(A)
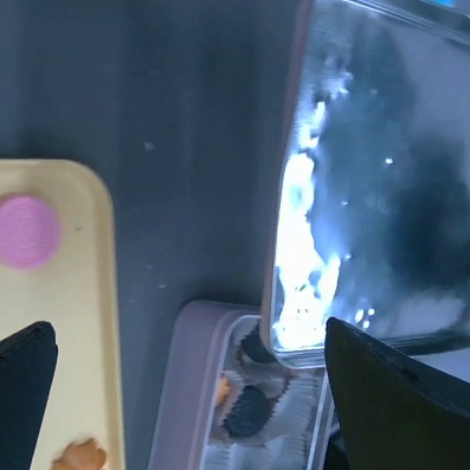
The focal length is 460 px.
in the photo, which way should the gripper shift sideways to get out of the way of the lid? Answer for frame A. Left
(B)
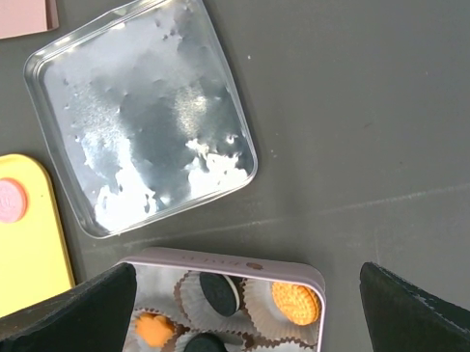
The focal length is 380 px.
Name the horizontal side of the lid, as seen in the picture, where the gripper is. Right
